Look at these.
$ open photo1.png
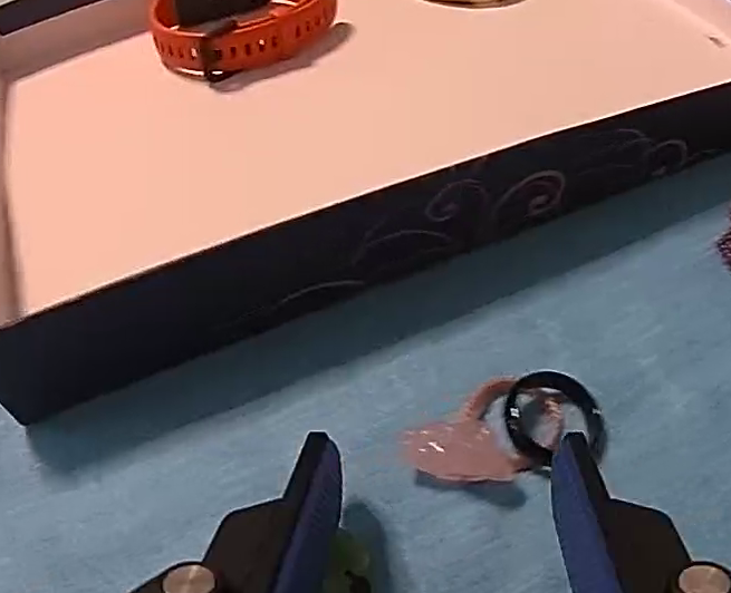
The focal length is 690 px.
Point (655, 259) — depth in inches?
6.8 in
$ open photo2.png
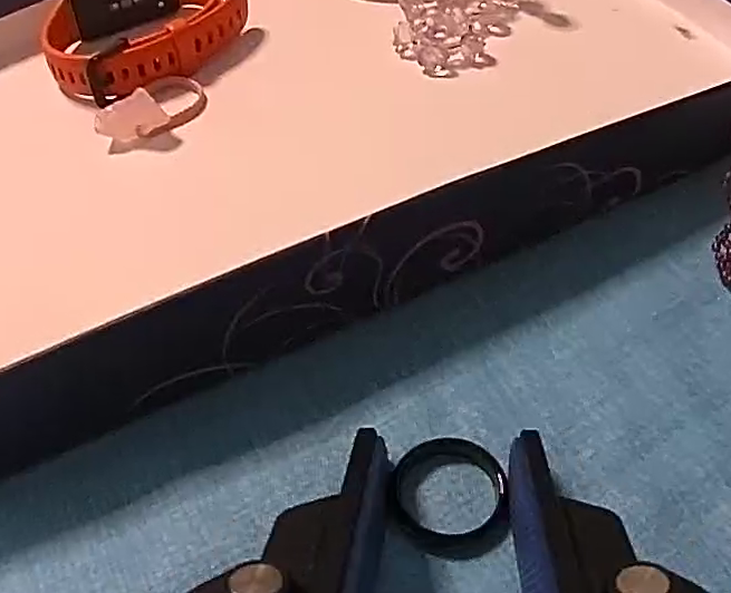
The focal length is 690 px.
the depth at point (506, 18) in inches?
9.0 in
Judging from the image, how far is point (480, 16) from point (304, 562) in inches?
7.8 in
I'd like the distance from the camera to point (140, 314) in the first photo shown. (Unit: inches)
5.6 in
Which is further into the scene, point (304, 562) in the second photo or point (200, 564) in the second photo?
point (200, 564) in the second photo
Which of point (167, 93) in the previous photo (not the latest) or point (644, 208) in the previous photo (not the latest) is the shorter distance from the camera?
point (644, 208) in the previous photo (not the latest)
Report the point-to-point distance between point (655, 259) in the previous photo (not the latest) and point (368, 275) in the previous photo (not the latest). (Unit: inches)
3.1 in
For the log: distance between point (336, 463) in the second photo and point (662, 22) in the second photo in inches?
8.0 in
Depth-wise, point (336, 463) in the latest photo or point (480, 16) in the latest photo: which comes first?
point (336, 463) in the latest photo
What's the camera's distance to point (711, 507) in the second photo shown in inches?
4.7 in
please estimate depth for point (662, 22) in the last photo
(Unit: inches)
9.0 in
